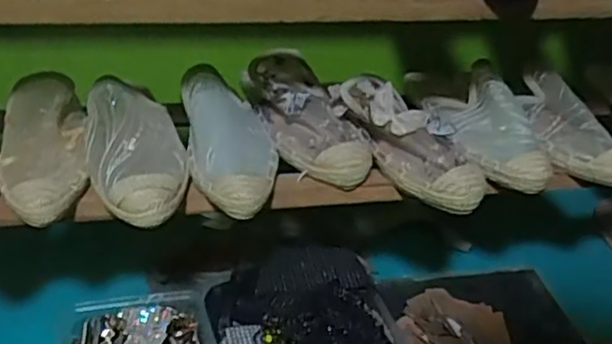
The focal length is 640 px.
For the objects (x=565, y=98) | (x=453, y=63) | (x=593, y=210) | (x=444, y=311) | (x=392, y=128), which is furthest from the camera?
(x=593, y=210)

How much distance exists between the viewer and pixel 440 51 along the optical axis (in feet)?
2.766

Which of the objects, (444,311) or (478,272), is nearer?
(444,311)

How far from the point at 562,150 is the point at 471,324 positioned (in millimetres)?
249

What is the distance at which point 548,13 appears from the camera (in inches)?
21.98

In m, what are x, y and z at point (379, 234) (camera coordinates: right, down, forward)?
(0.112, 0.095, 0.963)

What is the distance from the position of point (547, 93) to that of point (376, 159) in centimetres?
20.5

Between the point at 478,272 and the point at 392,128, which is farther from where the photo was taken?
the point at 478,272

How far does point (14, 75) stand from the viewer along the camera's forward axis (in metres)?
0.795

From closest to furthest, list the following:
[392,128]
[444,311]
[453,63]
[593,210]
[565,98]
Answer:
[392,128] < [565,98] < [444,311] < [453,63] < [593,210]

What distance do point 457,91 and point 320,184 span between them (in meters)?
0.289

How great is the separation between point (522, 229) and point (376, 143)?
497mm

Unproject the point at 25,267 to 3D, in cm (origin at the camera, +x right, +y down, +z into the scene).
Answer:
(-35.6, 12.1, 80.7)

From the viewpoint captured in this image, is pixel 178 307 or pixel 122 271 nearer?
pixel 178 307

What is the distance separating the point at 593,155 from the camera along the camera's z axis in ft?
2.085

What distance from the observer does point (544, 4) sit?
0.543 metres

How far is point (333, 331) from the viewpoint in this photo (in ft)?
2.188

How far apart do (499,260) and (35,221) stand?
2.082ft

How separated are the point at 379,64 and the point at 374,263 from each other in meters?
0.274

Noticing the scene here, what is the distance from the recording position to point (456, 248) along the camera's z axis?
92.9 cm

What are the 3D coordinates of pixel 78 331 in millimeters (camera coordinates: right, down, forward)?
(-245, 172, 685)

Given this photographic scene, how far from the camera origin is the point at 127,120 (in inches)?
22.64

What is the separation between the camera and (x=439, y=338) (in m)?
0.745
